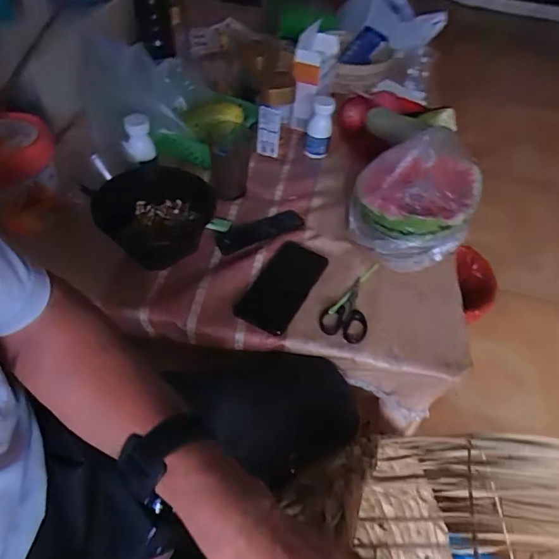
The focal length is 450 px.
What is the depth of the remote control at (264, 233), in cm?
72.1
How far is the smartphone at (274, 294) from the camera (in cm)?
65.7
